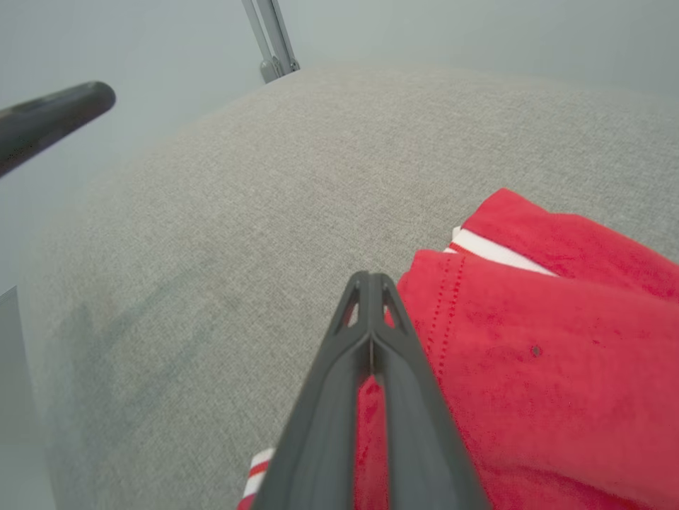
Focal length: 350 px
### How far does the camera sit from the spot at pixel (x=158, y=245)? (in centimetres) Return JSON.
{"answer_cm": 27.3}

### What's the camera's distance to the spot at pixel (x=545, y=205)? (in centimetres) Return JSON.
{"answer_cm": 18.6}

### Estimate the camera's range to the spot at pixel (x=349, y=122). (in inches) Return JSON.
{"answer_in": 12.6}

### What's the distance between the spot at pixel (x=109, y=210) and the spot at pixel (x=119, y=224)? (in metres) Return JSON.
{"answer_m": 0.037}

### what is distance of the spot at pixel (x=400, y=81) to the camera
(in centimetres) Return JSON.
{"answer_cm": 36.6}

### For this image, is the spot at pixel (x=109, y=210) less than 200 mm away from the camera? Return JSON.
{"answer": false}

